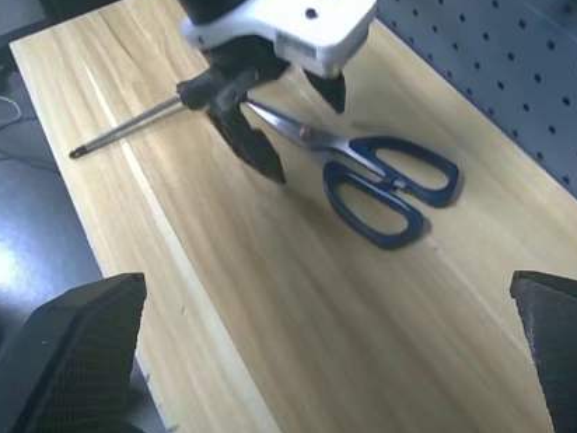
The spot at 458,161 is farther from the camera than the spot at 210,344 by 6.5 cm.
The image puts the spot at 86,224 at a depth of 38.5 cm.
A straight line from the spot at 210,344 to the spot at 164,398 would be 4.2 cm long.
The image puts the spot at 164,398 at a depth of 31.2 cm.
The camera sees the spot at 70,191 at a depth of 40.2 cm.
The distance from the camera to the spot at 174,320 is 34.3 cm.
The spot at 132,283 appears at a camera distance of 9.9 cm.
